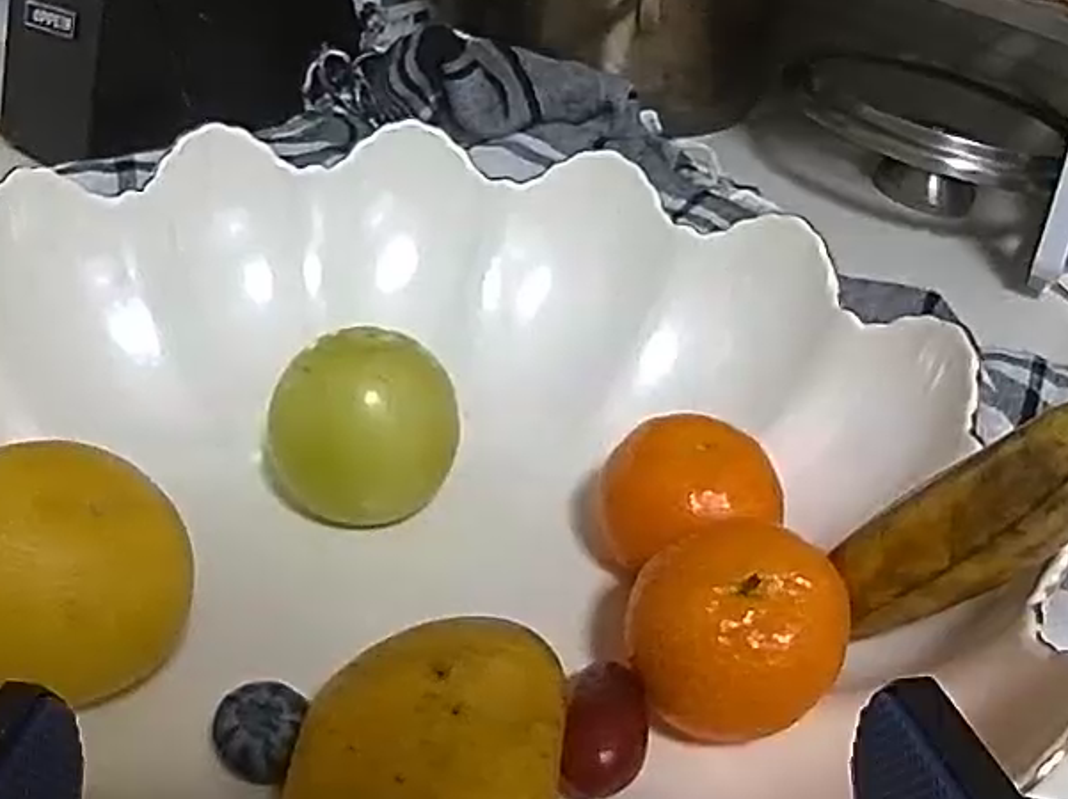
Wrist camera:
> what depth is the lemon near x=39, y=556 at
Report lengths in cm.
About 18.9 centimetres.
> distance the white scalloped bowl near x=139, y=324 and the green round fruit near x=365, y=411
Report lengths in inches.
3.4 inches
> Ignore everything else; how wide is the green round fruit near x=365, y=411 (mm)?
roughly 46 millimetres
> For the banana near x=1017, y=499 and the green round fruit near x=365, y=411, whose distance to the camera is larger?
The green round fruit, it's more distant.
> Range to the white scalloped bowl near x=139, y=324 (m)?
Estimated at 0.302 metres.
